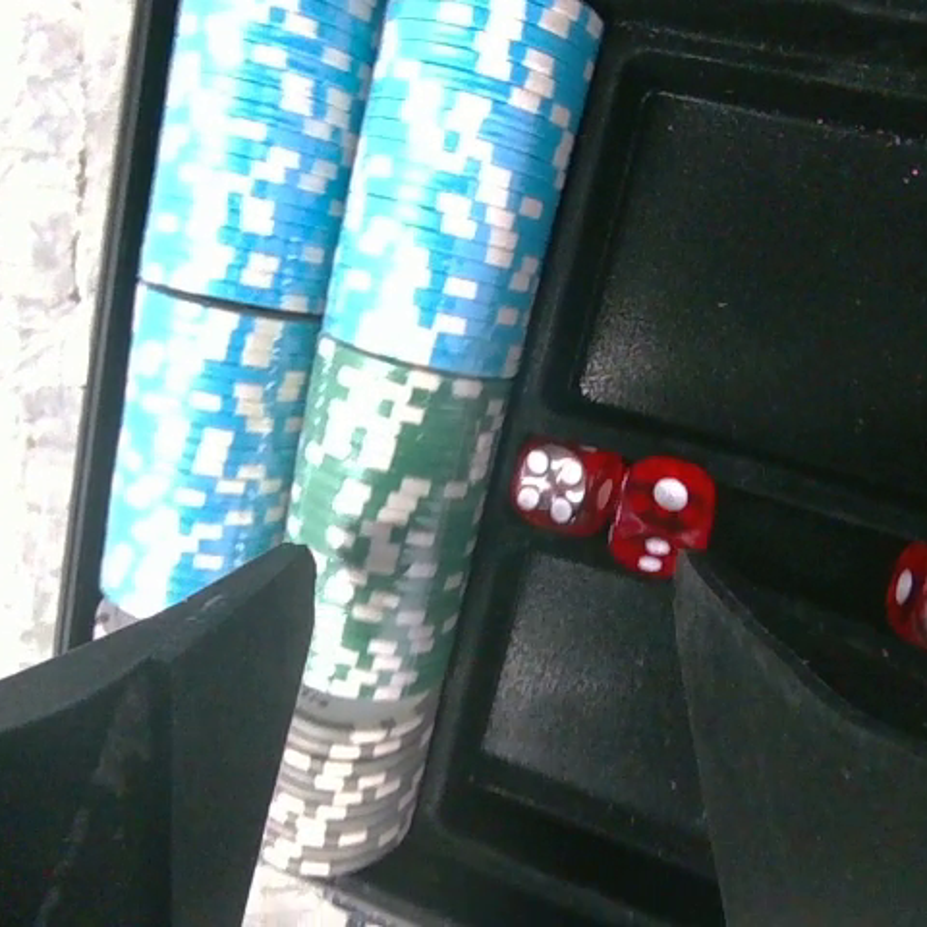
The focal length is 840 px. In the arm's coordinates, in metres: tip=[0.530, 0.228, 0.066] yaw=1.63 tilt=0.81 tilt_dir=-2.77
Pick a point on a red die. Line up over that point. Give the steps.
Red die: at (667, 497)
Going straight down, the gripper lands at: (530, 538)
Offset right in the image ~ 0.028 m
Offset up in the image ~ 0.010 m
Image right, in the arm's axes = (cos(yaw), sin(yaw)) = (cos(1.63), sin(1.63)) = (-0.059, 0.998)
Image up, in the arm's axes = (-sin(yaw), cos(yaw)) = (-0.998, -0.059)
Move = offset right * image right + offset up * image up = 0.028 * (-0.059, 0.998) + 0.010 * (-0.998, -0.059) = (-0.012, 0.027) m
New position = tip + move = (0.530, 0.228) + (-0.012, 0.027) = (0.518, 0.255) m
Length of the move = sqrt((-0.012)**2 + 0.027**2) = 0.030 m
Lined up before moving (within 0.02 m)? 0.030 >= 0.02, so no
